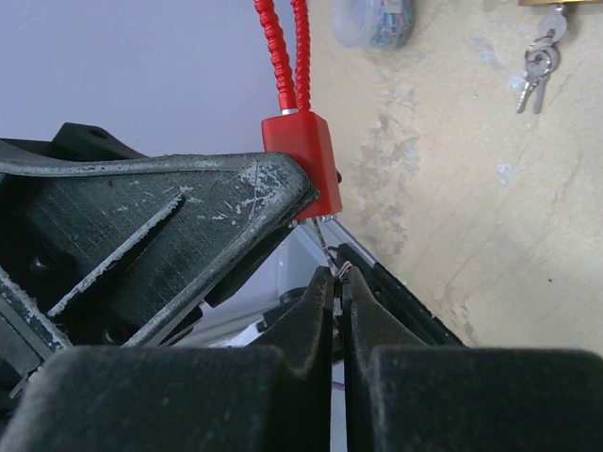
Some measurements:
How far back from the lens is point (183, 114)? roughly 559 mm
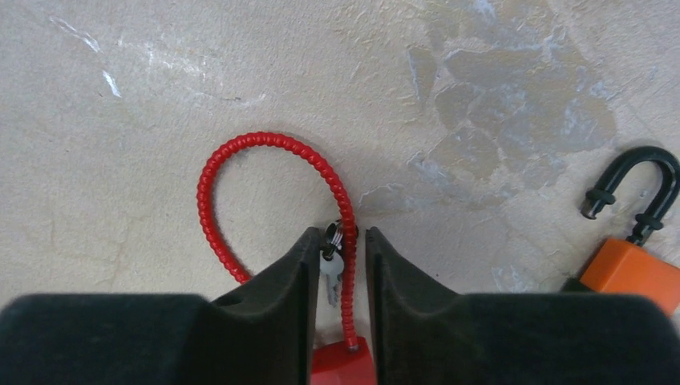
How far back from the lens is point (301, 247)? roughly 116 mm
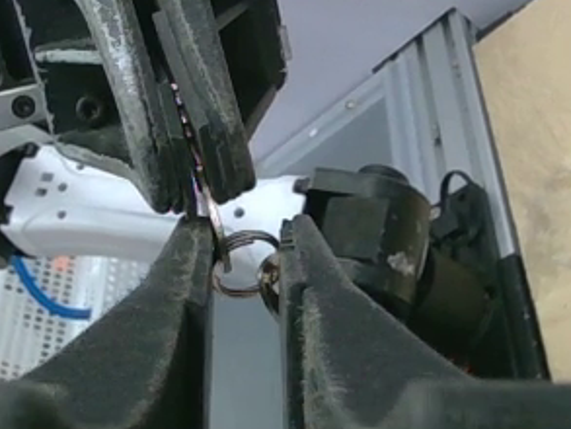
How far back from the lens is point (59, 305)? roughly 924 mm
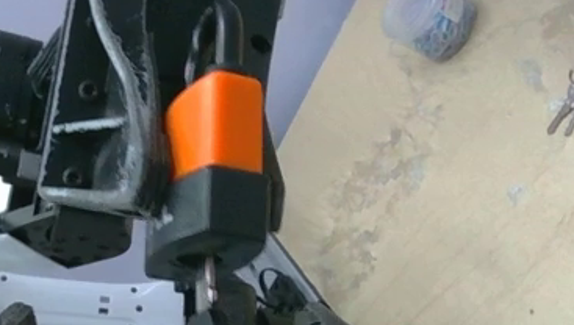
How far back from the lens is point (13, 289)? roughly 518 mm
